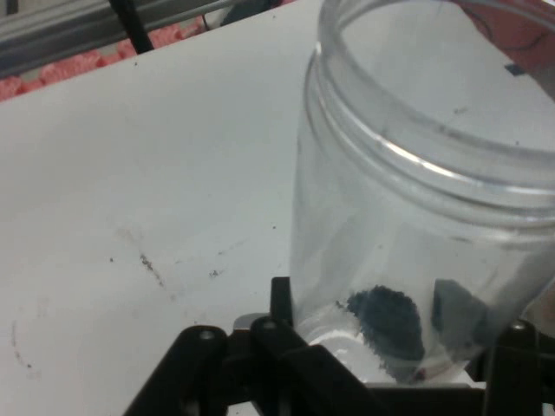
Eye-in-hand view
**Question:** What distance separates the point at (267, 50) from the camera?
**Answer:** I'd say 0.575 metres.

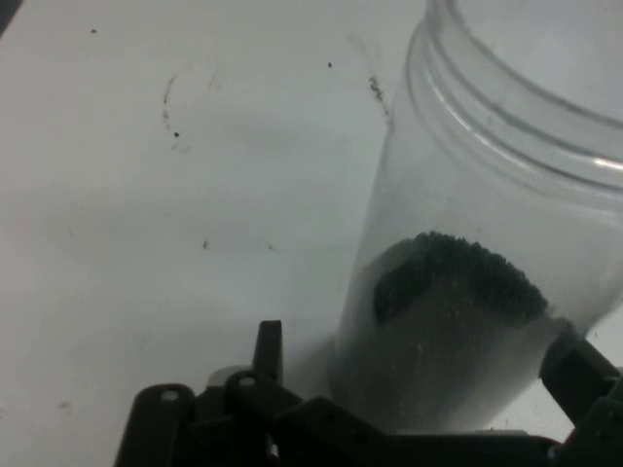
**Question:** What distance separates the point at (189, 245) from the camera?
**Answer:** I'd say 0.274 metres.

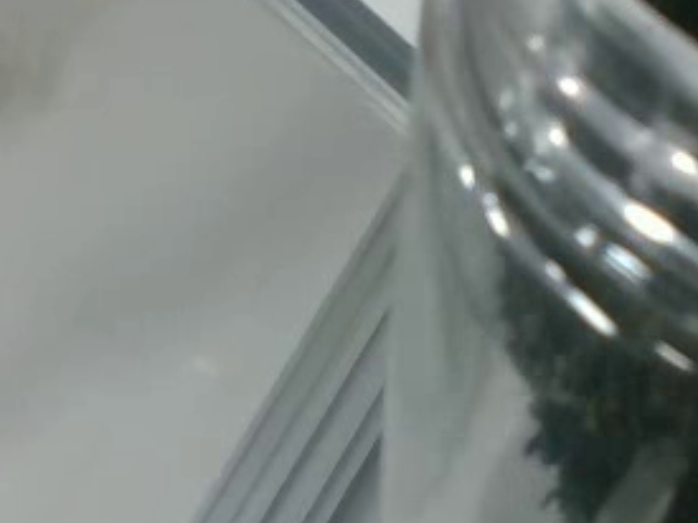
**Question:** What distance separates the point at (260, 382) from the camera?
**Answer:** I'd say 1.249 metres.

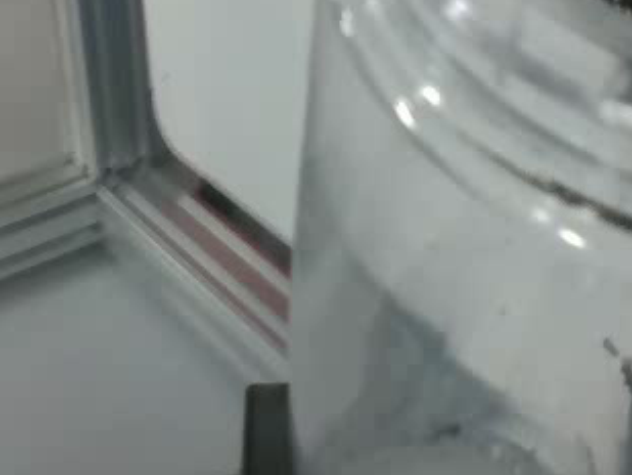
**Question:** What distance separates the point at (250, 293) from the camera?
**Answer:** I'd say 0.934 metres.

